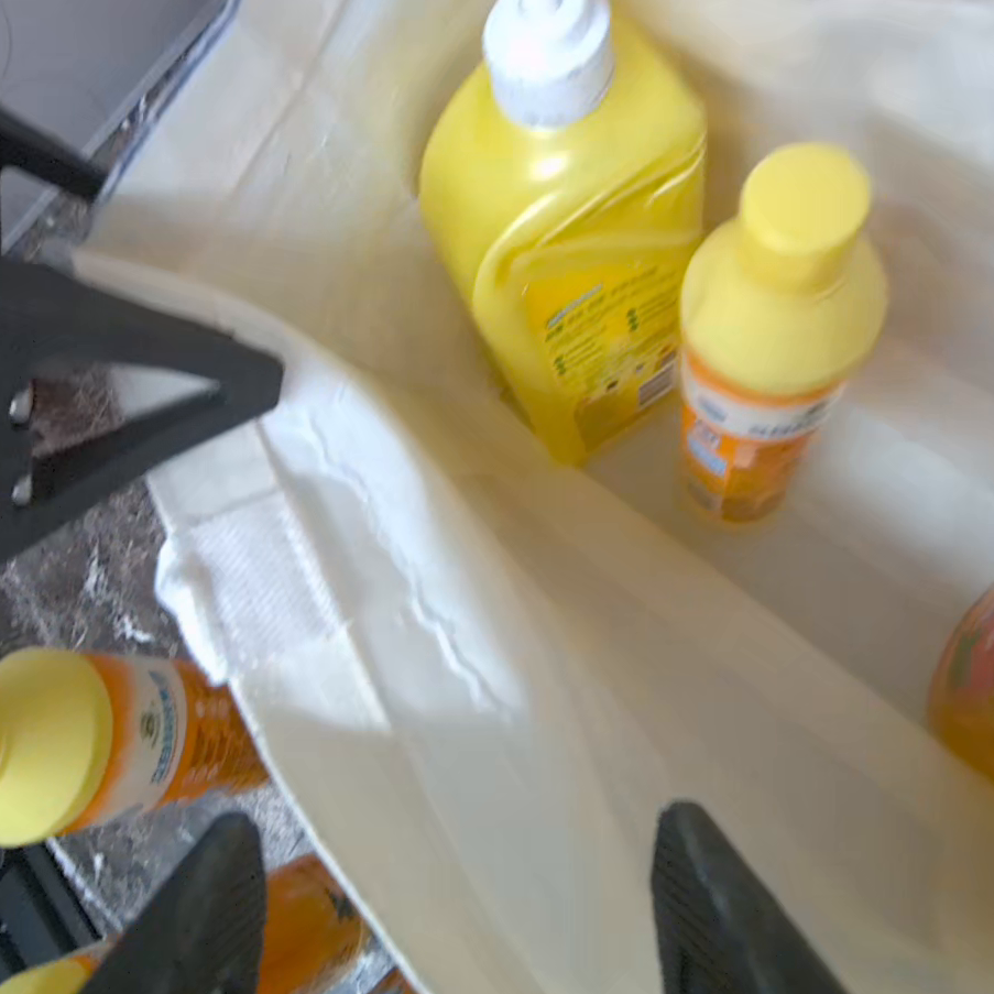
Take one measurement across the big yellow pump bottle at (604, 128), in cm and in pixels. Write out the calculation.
Real size ≈ 8.7 cm
Edge pixels: (429, 140), (705, 122)
Size in pixels = √((705 − 429)² + (140 − 122)²) = 277 px
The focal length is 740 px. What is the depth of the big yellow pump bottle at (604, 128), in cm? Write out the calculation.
Distance = focal length × real size / size in pixels = 740 × 8.7 / 277 = 23.2 cm
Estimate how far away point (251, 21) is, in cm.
18.1
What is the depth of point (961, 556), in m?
0.351
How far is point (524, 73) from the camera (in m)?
0.201
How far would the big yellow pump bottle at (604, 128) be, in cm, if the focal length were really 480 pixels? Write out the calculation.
Distance = focal length × real size / size in pixels = 480 × 8.7 / 277 = 15.1 cm
